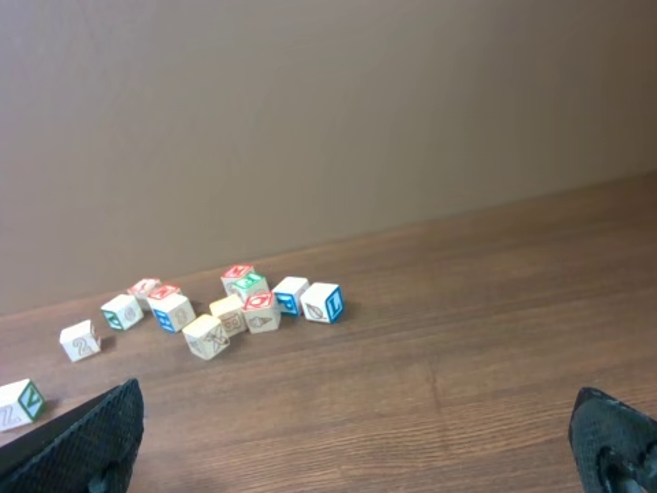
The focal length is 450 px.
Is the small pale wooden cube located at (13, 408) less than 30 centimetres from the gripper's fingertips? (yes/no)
No
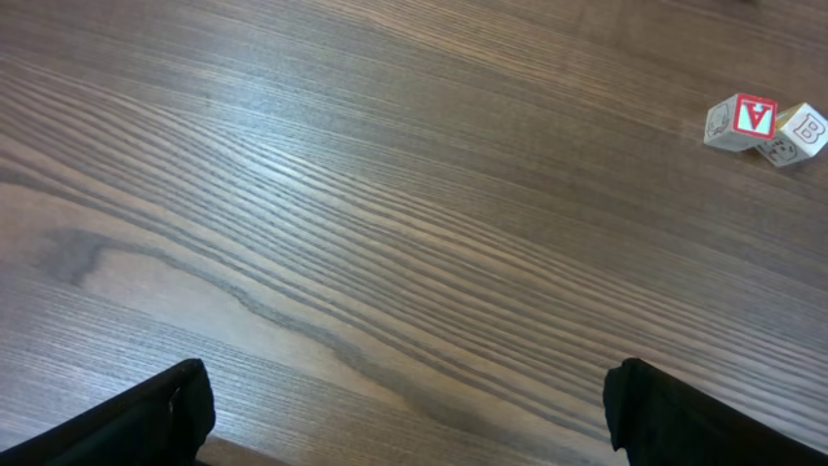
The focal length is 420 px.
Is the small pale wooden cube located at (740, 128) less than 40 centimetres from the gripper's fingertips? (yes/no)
Yes
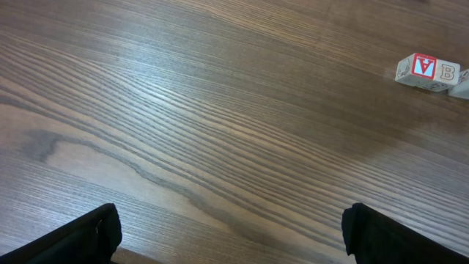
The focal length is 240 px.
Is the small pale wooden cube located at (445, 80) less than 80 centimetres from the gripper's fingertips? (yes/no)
Yes
